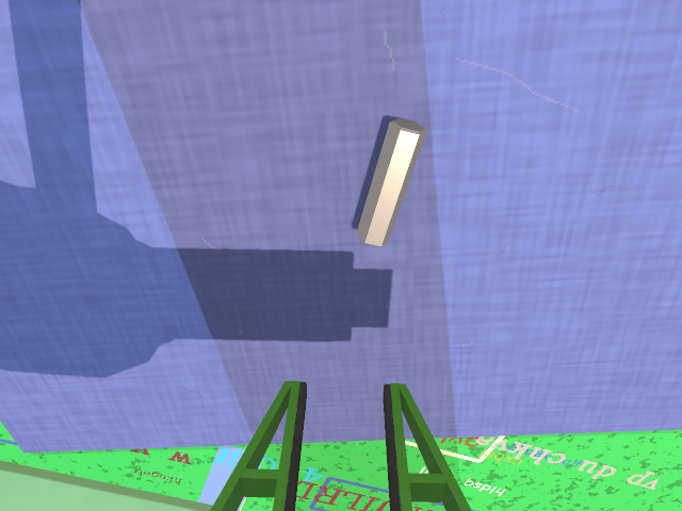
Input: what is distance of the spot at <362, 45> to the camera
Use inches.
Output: 4.4
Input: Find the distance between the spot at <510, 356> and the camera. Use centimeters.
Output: 16.6
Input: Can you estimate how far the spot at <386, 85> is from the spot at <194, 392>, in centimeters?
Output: 13.0
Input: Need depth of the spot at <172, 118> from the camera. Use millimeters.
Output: 122
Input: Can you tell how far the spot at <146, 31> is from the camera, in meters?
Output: 0.111
